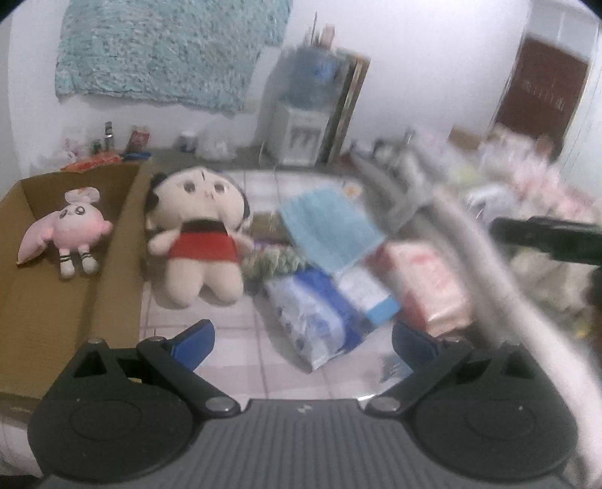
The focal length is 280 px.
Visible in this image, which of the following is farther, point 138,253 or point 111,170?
point 111,170

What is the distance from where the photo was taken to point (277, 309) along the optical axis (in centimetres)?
34.8

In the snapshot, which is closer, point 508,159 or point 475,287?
point 475,287

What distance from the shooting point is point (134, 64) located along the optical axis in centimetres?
106.0

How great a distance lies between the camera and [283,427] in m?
0.052

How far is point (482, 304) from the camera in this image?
1.262 feet

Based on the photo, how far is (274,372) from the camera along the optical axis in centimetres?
30.2

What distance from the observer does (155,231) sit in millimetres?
354

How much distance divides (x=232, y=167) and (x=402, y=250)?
4.068 feet

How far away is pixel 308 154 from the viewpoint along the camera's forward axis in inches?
63.61

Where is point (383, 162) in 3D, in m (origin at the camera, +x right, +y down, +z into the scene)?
(0.190, -0.223, 0.616)

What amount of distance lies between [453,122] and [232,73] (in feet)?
5.620

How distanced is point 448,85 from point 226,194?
6.833 feet

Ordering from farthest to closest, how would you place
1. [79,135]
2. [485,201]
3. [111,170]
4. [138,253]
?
[79,135] > [485,201] > [111,170] > [138,253]

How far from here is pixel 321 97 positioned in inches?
54.66

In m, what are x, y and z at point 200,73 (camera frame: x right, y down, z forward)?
(-0.590, -1.044, 1.255)

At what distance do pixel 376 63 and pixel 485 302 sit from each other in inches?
64.98

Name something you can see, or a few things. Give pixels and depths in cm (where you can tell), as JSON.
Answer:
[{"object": "brown cardboard box", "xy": [56, 301]}, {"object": "light blue quilted cloth", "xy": [331, 229], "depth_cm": 44.1}, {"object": "red dress", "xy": [201, 233], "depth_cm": 33.9}, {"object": "small pink bunny plush", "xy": [73, 229], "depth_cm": 30.5}]
